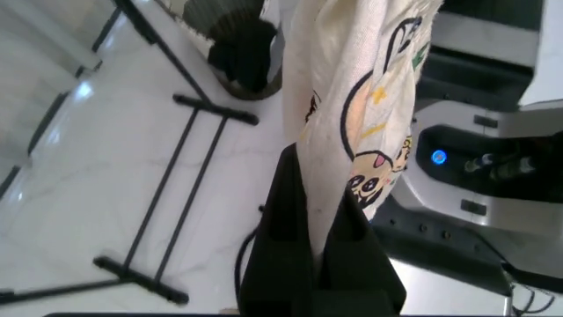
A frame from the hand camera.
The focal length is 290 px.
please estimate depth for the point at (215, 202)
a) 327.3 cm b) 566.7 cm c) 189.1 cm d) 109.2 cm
d) 109.2 cm
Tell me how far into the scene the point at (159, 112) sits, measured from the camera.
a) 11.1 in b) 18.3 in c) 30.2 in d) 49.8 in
d) 49.8 in
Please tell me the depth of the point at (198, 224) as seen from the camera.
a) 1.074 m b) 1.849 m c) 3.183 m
a) 1.074 m
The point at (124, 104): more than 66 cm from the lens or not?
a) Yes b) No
a) Yes
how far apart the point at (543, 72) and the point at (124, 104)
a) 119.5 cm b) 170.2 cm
b) 170.2 cm
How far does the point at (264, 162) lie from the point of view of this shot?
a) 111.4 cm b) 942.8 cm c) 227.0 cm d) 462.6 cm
a) 111.4 cm
